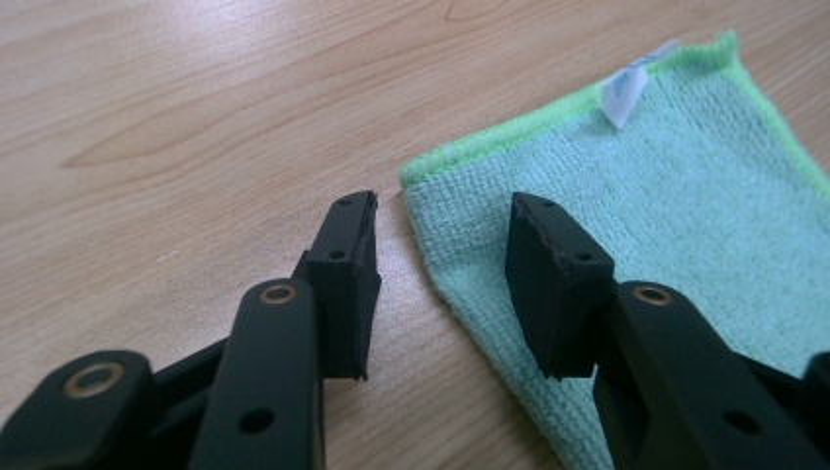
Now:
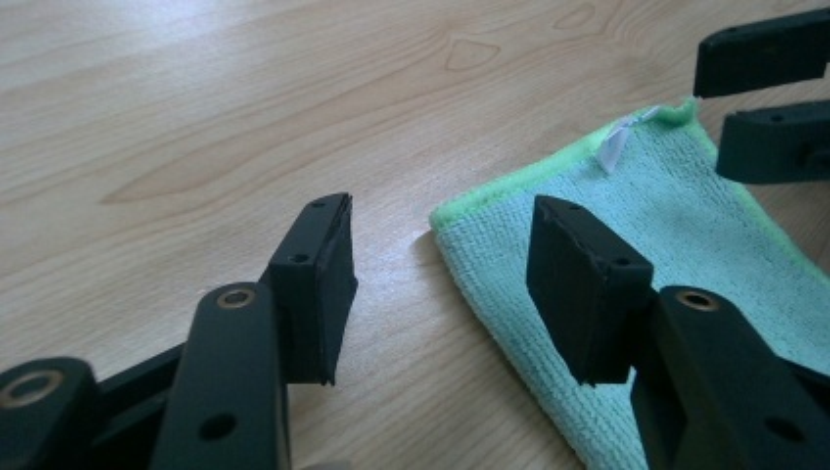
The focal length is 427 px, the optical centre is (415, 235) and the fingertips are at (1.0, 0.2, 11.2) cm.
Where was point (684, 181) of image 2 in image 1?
[717, 136]
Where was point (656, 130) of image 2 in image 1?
[684, 75]
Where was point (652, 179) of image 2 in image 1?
[675, 135]
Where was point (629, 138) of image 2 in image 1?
[648, 86]
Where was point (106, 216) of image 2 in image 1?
[66, 180]
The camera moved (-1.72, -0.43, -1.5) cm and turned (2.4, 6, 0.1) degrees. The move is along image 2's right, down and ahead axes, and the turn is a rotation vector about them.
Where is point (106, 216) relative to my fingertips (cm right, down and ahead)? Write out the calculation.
Same point in image 1: (66, 180)
Lens distortion: small
Without the rotation = (66, 180) rotated by (-2.4, -6, -0.1) degrees = (-14, 194)
Disparity in x = -14 - 106 = -120 px
Pixels from centre = -14 - 415 = -429 px
Depth = (focal length * move right - pixels from centre * move ahead) / disparity = (427 * (-1.72) - (-429) * (-1.5)) / (-120) = (-734.44 - 643.5) / (-120) = -1377.94 / (-120) = 11.5 cm
Right of the camera = (x - centre x) * depth / focal length = (106 - 415) * 11.5 / 427 = -8.3 cm
Down from the camera = (y - centre y) * depth / focal length = (216 - 235) * 11.5 / 427 = -0.5 cm
Offset = (right, down, depth) - fingertips = (-8.3, -0.5, 11.5) - (1.0, 0.2, 11.2) = (-9.3, -0.7, 0.3) cm
Would closing now pinch that exact spot? no
